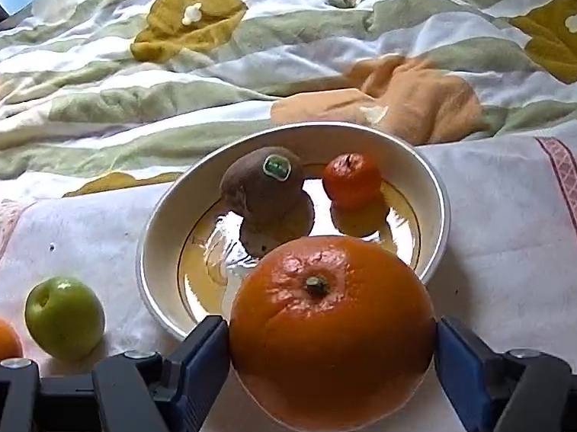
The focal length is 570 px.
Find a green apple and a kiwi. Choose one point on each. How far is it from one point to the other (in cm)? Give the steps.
Green apple: pixel (62, 314), depth ≈ 31.7 cm
Kiwi: pixel (262, 187), depth ≈ 36.8 cm
Gap across the image ≈ 14.3 cm
Depth gap = 36.8 - 31.7 = 5.1 cm
Total distance = √(gap across the image² + depth gap²) = √(14.3² + 5.1²) = 15.2 cm
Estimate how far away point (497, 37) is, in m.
0.792
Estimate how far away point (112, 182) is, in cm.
77.5
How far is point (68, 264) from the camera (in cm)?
40.9
